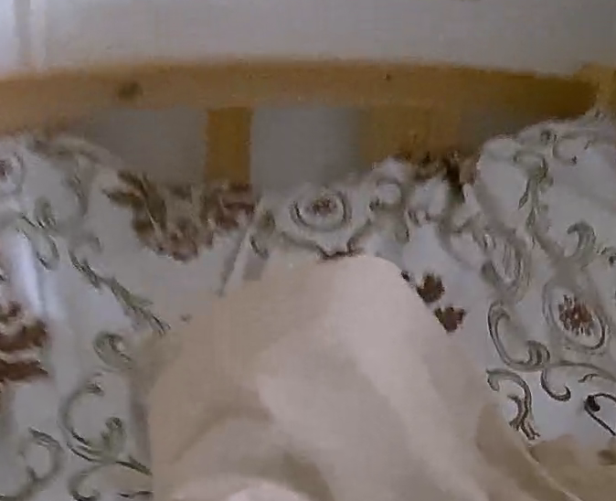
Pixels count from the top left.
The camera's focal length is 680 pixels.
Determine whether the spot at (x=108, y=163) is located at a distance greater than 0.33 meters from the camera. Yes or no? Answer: Yes
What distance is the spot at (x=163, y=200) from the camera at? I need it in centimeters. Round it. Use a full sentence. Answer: Looking through the camera, the spot at (x=163, y=200) is about 69 centimeters away.
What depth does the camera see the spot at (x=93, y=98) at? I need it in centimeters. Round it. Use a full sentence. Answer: The z-distance from the camera to the spot at (x=93, y=98) is 67 centimeters.
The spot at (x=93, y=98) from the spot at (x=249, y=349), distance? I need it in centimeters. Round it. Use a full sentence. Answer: Going straight from the spot at (x=93, y=98) to the spot at (x=249, y=349) covers 42 centimeters.
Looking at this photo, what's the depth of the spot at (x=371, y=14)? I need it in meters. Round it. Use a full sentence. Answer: The estimated depth of the spot at (x=371, y=14) from the camera is 0.79 meters.
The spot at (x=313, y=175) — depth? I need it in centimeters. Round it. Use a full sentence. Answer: The estimated depth of the spot at (x=313, y=175) from the camera is 79 centimeters.
